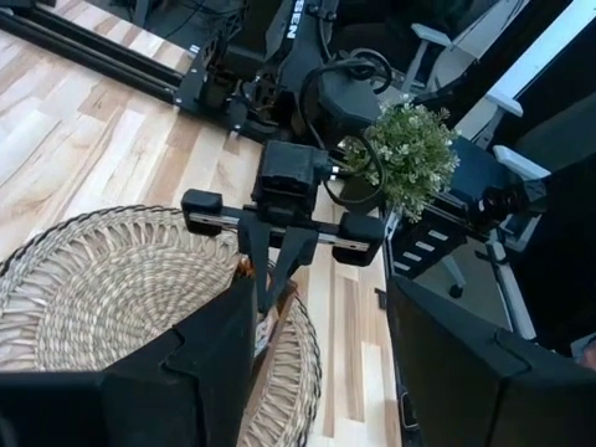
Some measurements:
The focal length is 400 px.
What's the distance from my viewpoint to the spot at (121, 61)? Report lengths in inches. ~27.4 in
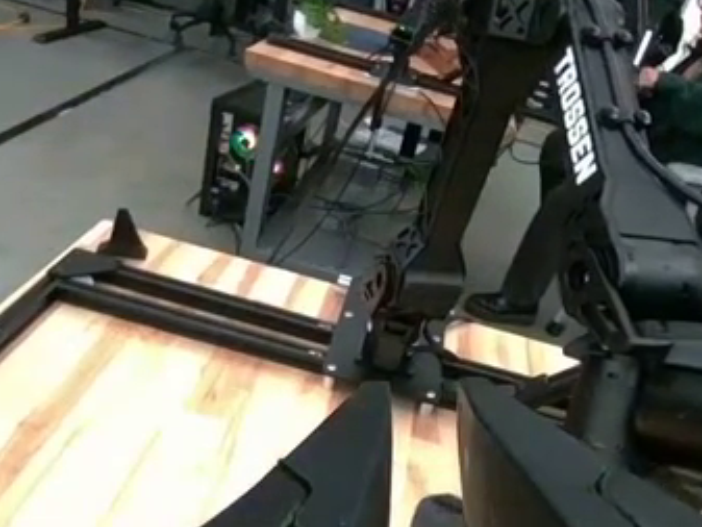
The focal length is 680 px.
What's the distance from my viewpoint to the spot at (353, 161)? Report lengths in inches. ~124.4 in
